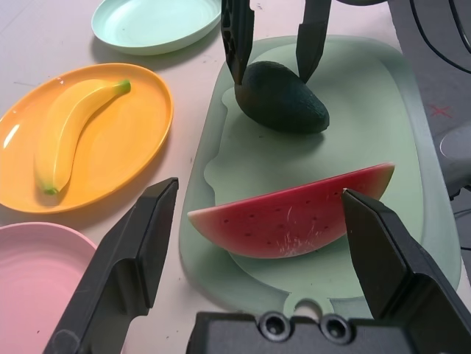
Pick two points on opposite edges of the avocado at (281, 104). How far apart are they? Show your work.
Physical size ≈ 4.7 cm
Opposite edges: (267, 127), (299, 78)
Size in the image = √((299 - 267)² + (127 - 78)²) = 59 px
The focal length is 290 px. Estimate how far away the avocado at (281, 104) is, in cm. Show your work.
Depth = focal length × physical size / size in the image = 290 × 4.7 / 59 = 23.1 cm
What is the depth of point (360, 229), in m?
0.11
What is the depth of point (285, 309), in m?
0.17
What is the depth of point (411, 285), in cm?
7.8
